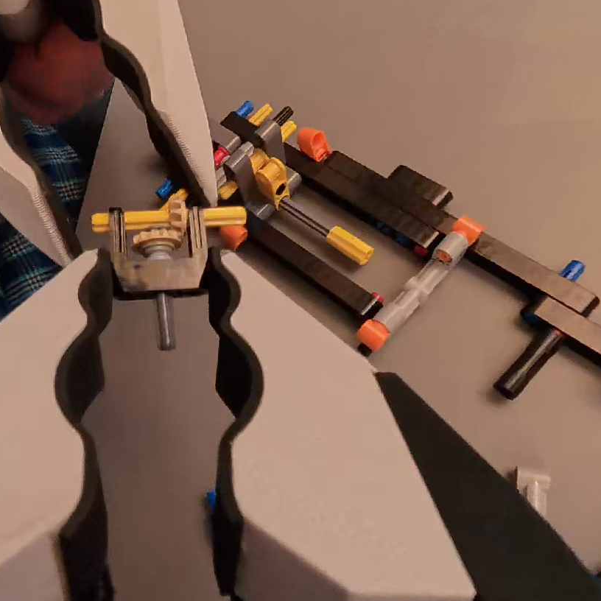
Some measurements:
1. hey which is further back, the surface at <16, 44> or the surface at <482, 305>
the surface at <482, 305>
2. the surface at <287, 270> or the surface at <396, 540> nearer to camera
the surface at <396, 540>
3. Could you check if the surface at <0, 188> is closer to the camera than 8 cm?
nope
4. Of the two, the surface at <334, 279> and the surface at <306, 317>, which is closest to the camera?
the surface at <306, 317>
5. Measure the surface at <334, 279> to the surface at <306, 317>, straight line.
10.8 cm
